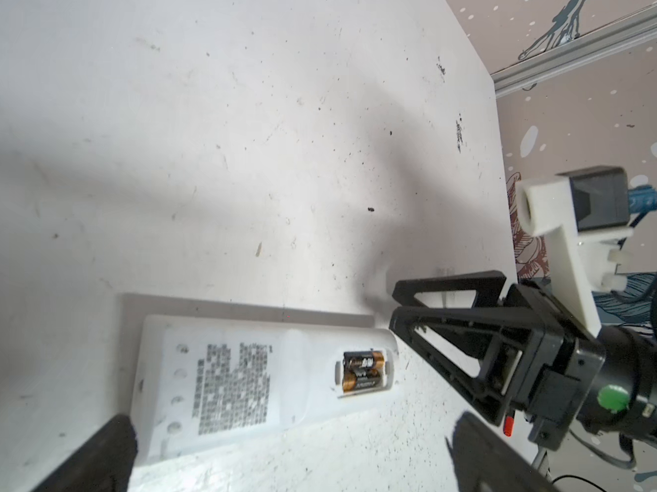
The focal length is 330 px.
In the direction the fingers point, how far is the remote control at (230, 384) ahead of the jaws?
4.0 cm.
Could you tell me how far to the left or right the remote control at (230, 384) is from the fingers?
Left: 2.5 cm.
